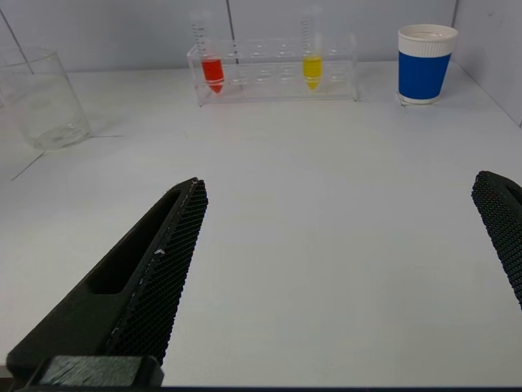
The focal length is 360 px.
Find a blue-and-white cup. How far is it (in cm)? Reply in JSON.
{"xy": [427, 40], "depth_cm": 44.3}
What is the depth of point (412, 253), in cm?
28.6
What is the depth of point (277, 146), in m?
0.43
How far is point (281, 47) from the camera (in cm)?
65.3
